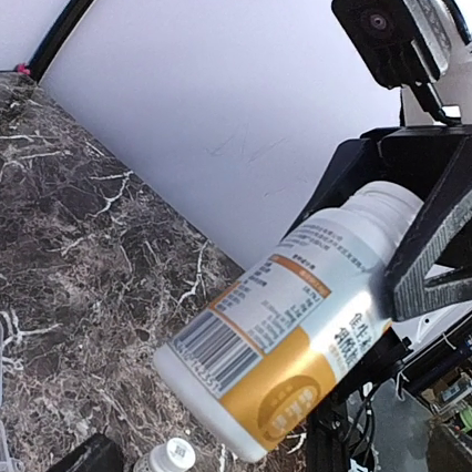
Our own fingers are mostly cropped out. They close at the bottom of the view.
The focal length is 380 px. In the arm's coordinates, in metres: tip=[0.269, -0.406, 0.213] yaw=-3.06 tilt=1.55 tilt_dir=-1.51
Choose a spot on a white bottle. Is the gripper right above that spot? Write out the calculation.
White bottle: at (256, 361)
Going straight down, the gripper lands at: (260, 466)
Offset right in the picture: about -0.018 m
Offset up in the picture: about 0.017 m
Picture right, in the arm's axes = (cos(yaw), sin(yaw)) = (cos(-3.06), sin(-3.06)) = (-0.997, -0.082)
Picture up, in the arm's axes = (-sin(yaw), cos(yaw)) = (0.082, -0.997)
Move = offset right * picture right + offset up * picture up = -0.018 * (-0.997, -0.082) + 0.017 * (0.082, -0.997) = (0.019, -0.015) m
Goal = tip + move = (0.269, -0.406) + (0.019, -0.015) = (0.288, -0.421) m
Length of the move = sqrt(0.019^2 + (-0.015)^2) = 0.024 m
Lined up (within 0.02 m)? 0.024 >= 0.02, so no
